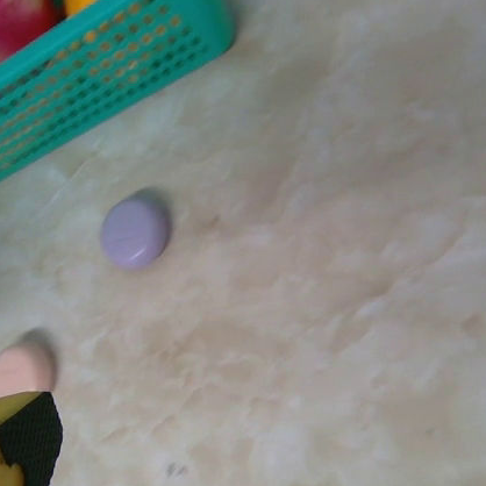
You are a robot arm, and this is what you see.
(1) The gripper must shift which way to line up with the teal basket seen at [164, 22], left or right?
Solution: Left
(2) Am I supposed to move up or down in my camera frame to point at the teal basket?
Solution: Up
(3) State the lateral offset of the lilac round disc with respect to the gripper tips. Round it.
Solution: Left 4 in
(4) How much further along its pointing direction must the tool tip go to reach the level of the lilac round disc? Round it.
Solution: Approx. 8 in
